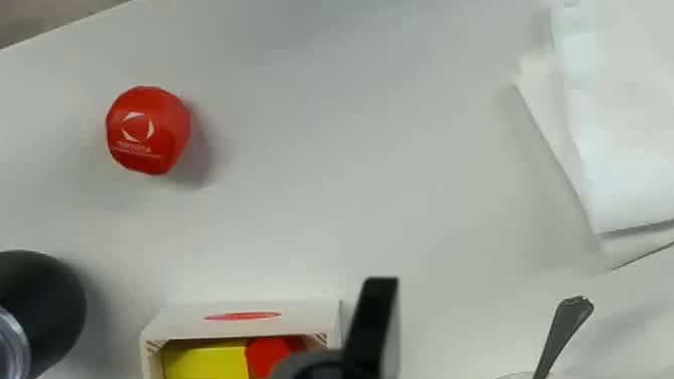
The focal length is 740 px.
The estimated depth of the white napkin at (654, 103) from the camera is 20 in.
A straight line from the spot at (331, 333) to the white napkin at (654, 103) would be 11 in long.
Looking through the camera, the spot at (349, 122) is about 22 in away.
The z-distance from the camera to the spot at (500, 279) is 22 in.
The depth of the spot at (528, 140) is 21 in.
